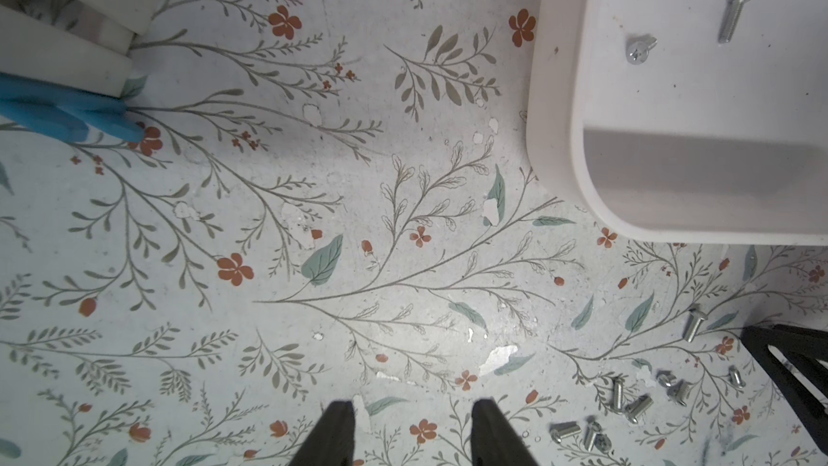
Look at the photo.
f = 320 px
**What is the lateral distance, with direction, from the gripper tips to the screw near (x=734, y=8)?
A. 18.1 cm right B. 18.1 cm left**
A. 18.1 cm right

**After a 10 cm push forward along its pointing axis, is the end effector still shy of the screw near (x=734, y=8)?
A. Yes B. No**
A. Yes

